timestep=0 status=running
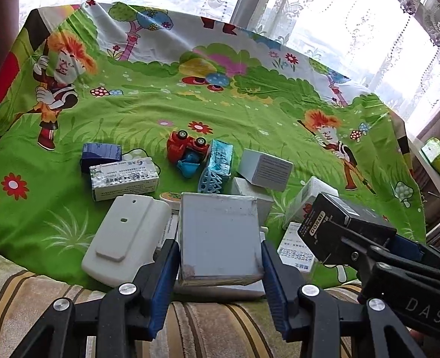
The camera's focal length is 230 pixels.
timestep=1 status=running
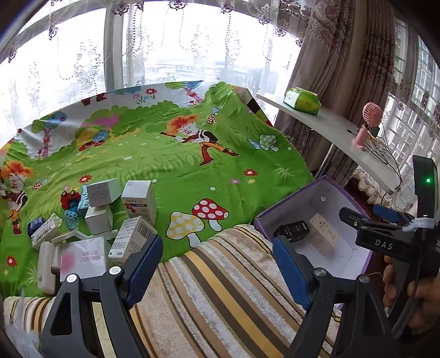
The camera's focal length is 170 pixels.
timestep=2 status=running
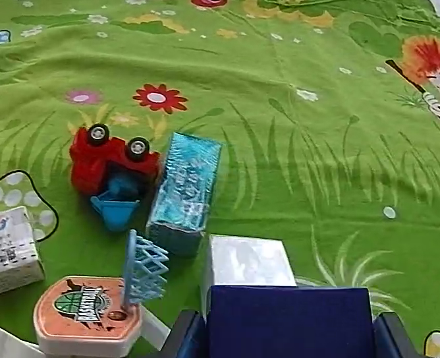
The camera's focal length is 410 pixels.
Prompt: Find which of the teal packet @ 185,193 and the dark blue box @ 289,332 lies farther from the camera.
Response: The teal packet is the more distant one.

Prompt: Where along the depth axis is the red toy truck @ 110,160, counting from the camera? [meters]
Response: It's roughly 0.220 metres from the lens.

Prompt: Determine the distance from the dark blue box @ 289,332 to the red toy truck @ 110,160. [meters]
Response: It's about 0.151 metres.

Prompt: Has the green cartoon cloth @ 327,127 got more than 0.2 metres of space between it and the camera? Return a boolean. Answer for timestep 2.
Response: True

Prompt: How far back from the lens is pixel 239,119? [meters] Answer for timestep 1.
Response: About 0.490 metres from the camera.

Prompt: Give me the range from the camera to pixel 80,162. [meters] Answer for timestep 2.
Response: 0.220 metres from the camera.

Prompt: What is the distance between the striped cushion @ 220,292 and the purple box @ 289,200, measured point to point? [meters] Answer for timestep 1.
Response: roughly 0.272 metres

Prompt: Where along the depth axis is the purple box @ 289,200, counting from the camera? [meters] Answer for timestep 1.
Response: It's 0.348 metres away.

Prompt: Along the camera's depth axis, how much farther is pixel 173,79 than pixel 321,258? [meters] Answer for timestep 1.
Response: Around 0.236 metres, I think.

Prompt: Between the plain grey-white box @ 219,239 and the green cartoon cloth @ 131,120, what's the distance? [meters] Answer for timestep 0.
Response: Roughly 0.287 metres.

